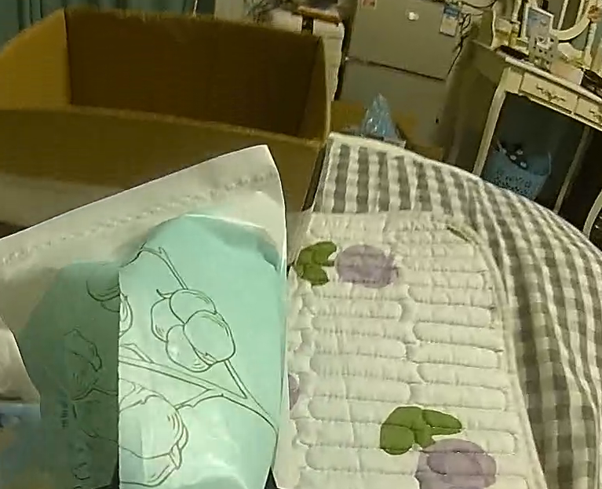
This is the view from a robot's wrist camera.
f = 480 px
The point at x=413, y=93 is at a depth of 70 inches.
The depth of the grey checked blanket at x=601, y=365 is 11 inches.
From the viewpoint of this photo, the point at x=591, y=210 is 78 inches away.
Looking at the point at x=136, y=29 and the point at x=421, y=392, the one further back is the point at x=136, y=29.
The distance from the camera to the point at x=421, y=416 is 10 inches.
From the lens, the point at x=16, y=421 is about 7 inches away.
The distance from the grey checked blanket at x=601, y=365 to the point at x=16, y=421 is 14 inches.
